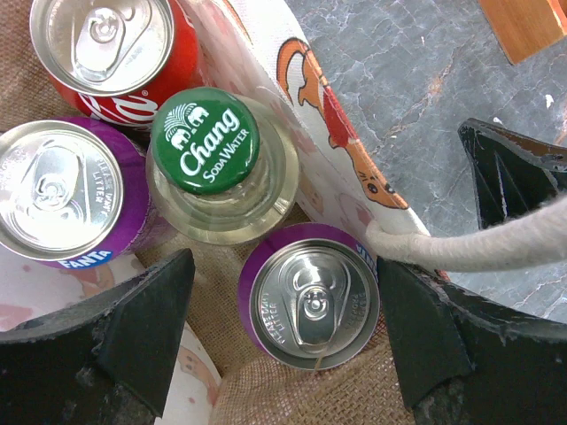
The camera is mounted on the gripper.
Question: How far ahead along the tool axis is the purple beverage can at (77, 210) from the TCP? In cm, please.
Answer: 0.5 centimeters

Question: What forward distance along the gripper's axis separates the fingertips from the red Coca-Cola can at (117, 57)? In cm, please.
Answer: 5.1 centimeters

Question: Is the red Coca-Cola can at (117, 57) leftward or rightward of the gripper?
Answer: left

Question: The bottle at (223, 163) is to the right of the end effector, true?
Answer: no

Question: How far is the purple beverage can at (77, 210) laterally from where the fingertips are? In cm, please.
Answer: left: 7.9 centimeters

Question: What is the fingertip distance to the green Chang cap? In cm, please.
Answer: 7.8 centimeters

